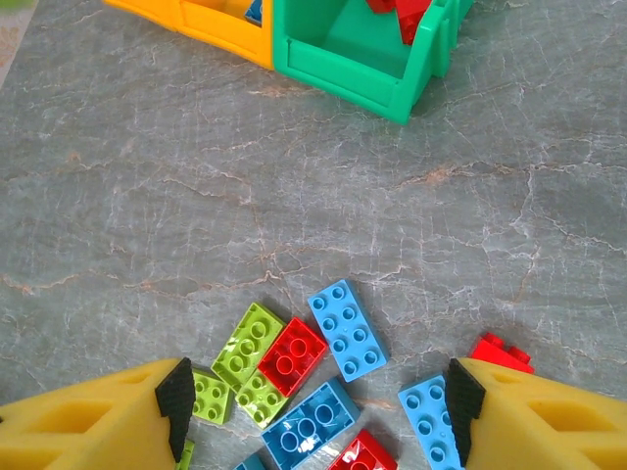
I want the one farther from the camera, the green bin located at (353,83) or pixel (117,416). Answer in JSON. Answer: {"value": "green bin located at (353,83)"}
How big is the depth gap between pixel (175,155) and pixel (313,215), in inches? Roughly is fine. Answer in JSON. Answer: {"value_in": 2}
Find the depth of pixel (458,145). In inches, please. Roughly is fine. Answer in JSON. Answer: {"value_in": 11}
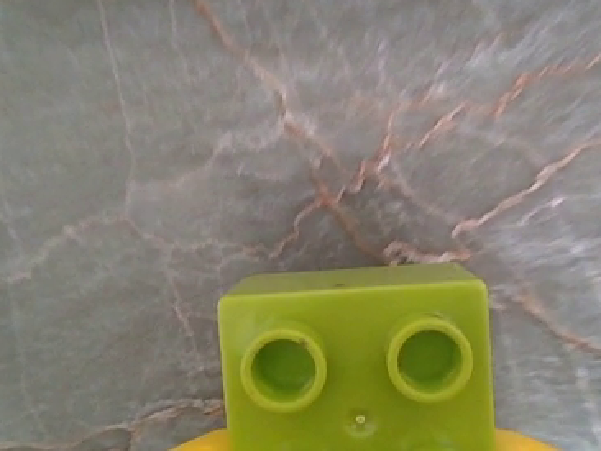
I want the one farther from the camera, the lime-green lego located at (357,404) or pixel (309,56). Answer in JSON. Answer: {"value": "pixel (309,56)"}
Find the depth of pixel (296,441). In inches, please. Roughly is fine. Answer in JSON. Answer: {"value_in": 3}
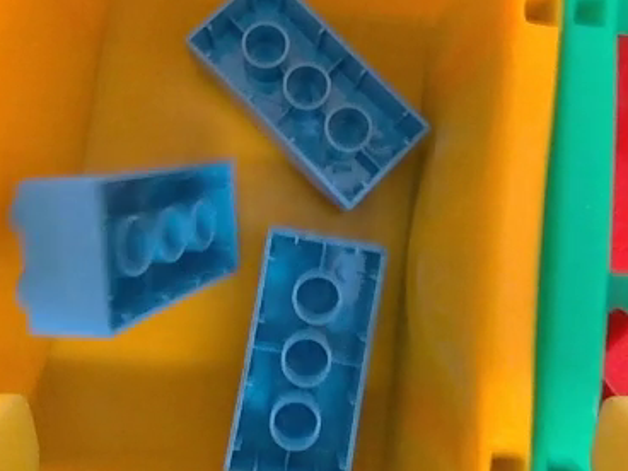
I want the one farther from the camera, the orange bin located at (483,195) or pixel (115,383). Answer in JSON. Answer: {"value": "pixel (115,383)"}
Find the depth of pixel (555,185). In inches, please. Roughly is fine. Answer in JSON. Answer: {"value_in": 5}
